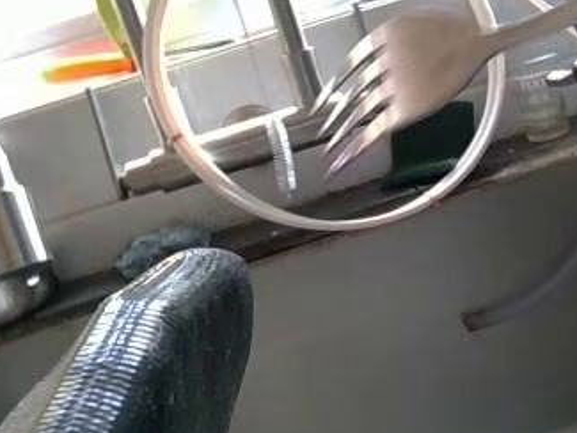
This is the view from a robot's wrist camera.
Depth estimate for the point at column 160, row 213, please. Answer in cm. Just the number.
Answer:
53.2
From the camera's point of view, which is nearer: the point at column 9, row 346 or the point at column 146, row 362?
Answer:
point at column 146, row 362
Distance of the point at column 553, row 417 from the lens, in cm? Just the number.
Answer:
52.6
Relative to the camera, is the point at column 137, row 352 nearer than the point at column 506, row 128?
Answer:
Yes.
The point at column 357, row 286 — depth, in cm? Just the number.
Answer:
50.2
